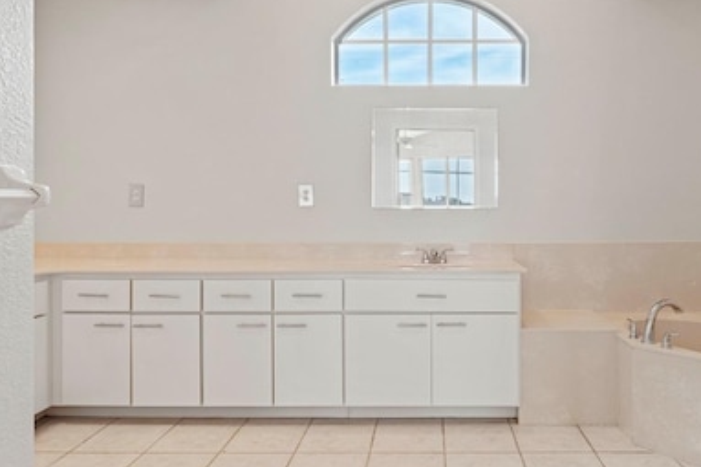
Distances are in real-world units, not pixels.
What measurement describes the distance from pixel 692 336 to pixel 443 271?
1425mm

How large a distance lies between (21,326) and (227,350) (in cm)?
214

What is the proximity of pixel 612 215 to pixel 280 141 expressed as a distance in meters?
2.02

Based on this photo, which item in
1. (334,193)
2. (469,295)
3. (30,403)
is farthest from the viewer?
(334,193)

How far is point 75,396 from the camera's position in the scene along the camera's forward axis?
342 centimetres

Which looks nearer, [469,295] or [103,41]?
[469,295]

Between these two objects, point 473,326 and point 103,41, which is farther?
point 103,41

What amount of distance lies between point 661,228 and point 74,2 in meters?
3.72

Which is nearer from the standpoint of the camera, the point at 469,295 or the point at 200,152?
the point at 469,295

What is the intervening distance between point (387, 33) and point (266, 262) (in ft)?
5.04

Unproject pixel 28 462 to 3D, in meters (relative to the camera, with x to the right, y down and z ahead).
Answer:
(-0.57, 0.41, 1.23)

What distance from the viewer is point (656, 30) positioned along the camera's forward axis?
341 centimetres

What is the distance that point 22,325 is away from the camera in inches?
47.9

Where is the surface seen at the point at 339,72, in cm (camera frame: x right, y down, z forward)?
(-6, -98, 376)

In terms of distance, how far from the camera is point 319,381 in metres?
3.25

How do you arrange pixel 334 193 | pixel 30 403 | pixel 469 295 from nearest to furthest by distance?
pixel 30 403, pixel 469 295, pixel 334 193

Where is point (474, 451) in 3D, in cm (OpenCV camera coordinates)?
(57, 99, 282)

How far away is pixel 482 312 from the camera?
3129 mm

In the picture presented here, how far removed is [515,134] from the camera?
3563mm

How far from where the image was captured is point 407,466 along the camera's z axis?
106 inches

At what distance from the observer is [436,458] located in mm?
2760

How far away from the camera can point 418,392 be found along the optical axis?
3185 mm

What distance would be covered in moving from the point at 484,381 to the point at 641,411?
0.76 metres
